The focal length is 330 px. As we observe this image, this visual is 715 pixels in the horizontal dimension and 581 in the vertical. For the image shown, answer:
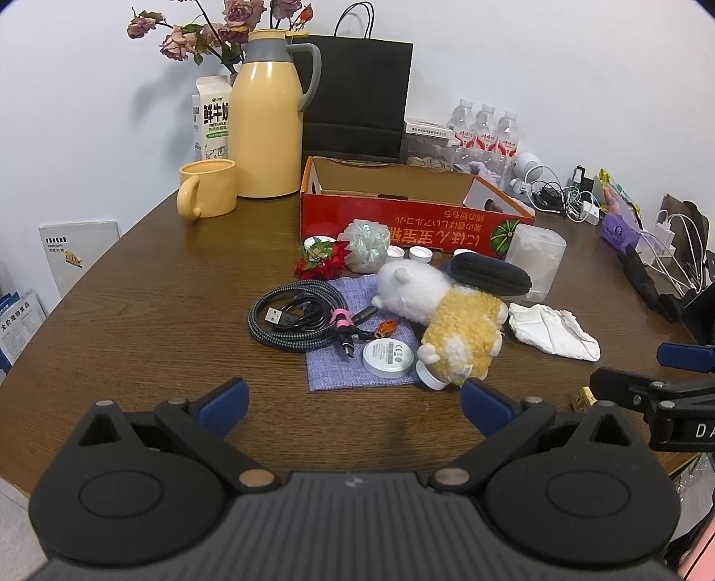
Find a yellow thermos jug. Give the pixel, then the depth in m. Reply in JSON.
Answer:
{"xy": [268, 116], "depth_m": 0.481}

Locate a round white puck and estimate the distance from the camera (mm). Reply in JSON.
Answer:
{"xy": [388, 356], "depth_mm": 257}

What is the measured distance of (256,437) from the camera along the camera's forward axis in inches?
7.90

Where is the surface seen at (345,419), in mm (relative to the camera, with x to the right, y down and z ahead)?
(-7, 84, 220)

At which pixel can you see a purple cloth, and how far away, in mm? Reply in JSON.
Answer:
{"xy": [353, 358], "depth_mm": 263}

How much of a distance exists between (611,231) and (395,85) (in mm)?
595

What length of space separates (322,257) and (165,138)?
717 millimetres

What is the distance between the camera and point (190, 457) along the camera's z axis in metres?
0.069

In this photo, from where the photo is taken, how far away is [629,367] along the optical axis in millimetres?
281

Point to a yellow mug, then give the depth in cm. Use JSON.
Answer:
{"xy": [207, 190], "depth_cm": 45.4}

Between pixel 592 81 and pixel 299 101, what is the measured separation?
83.2 cm

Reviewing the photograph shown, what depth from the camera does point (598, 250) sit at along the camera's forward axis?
1.875ft

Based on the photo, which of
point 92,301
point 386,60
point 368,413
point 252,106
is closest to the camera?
point 368,413

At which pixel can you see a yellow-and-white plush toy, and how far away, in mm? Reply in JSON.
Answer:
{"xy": [447, 322], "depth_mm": 228}

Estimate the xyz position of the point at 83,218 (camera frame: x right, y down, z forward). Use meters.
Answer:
(-0.893, -0.263, 0.803)

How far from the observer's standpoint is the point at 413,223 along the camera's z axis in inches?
16.21

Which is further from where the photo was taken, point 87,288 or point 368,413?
point 87,288

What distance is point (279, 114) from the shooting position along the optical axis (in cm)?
48.5

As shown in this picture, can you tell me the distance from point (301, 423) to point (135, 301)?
0.231m

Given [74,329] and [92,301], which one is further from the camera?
[92,301]

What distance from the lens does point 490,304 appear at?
255 mm

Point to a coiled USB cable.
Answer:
(293, 320)

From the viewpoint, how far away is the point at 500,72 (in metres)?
0.638
